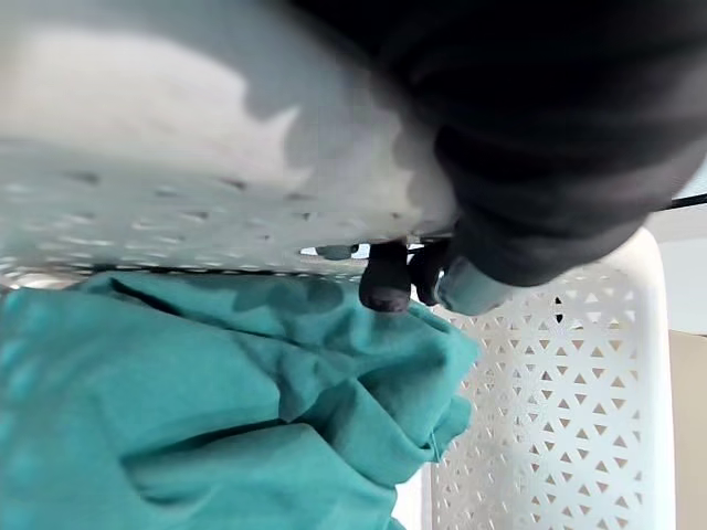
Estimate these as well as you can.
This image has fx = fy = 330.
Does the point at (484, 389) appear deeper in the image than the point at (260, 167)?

Yes.

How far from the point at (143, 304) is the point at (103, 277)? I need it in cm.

2.0 cm.

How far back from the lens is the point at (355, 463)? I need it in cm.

15.3 cm.

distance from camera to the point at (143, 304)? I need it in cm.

13.5 cm.

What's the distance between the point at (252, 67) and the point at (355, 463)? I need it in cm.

15.8 cm.

